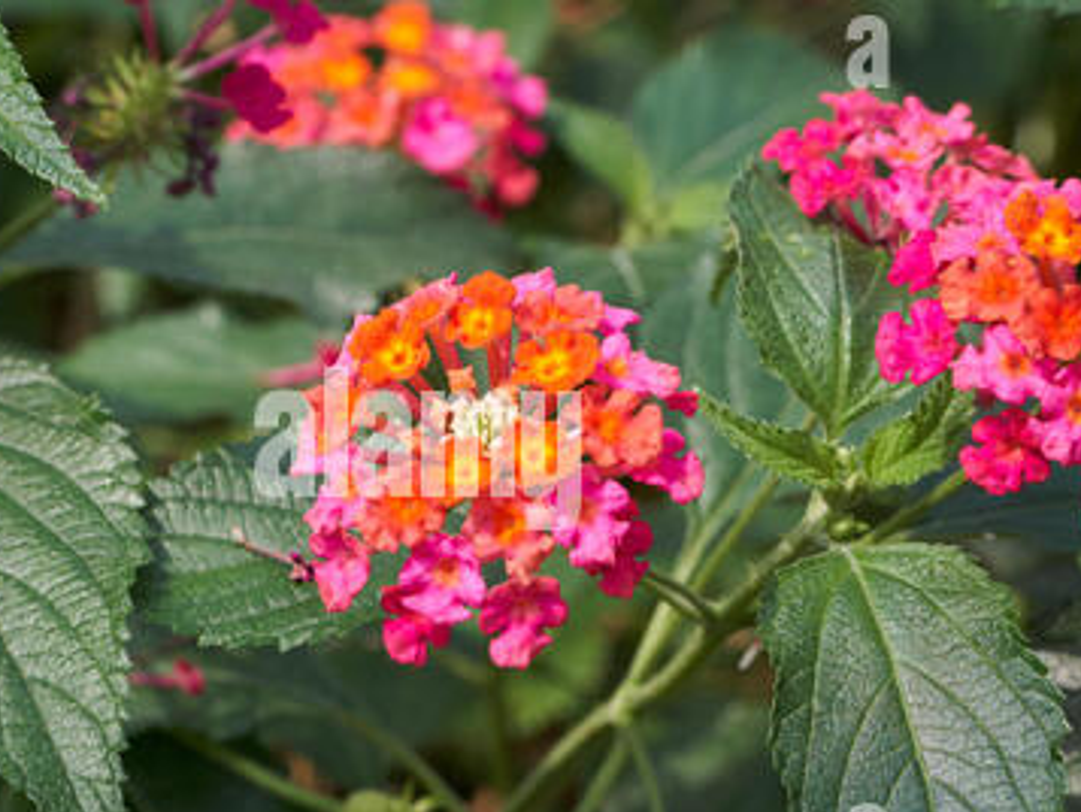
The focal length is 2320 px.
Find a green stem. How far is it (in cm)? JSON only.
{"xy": [628, 707], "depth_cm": 24.7}
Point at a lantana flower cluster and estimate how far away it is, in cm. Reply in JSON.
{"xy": [489, 459], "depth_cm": 19.7}
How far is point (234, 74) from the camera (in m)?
0.25
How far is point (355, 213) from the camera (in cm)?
29.8
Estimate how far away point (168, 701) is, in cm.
26.6
